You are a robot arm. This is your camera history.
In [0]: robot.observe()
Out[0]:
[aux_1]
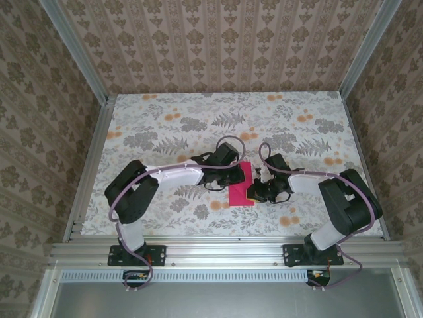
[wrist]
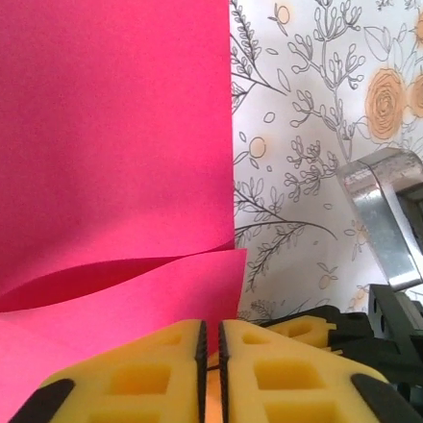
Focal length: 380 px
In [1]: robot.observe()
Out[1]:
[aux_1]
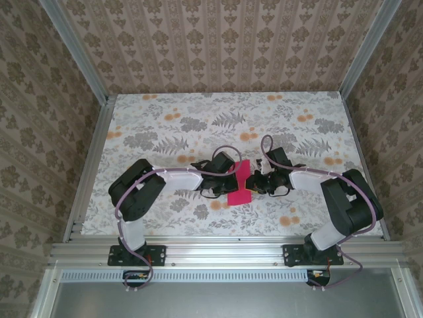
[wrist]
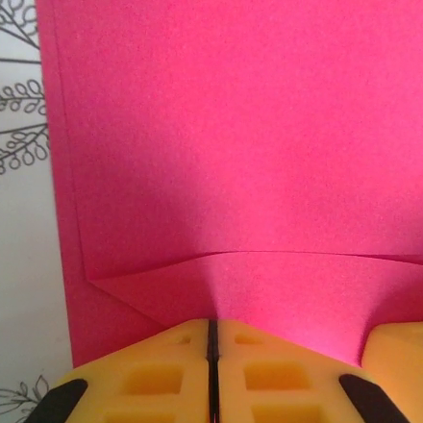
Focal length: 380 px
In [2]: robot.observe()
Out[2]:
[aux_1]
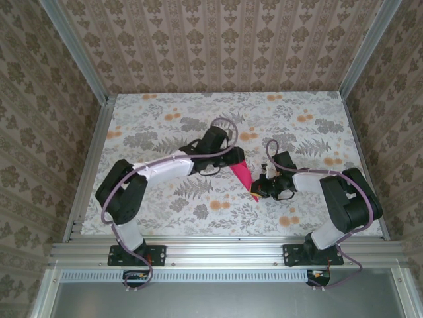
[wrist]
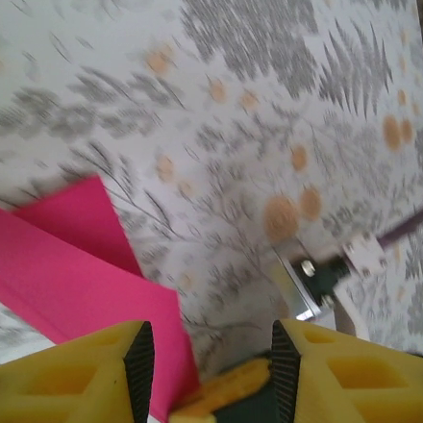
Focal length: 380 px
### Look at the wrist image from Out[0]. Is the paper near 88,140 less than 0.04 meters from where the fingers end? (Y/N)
N

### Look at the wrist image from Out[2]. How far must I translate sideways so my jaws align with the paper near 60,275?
0.068 meters left

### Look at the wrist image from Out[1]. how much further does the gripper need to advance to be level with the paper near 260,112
about 0.013 meters

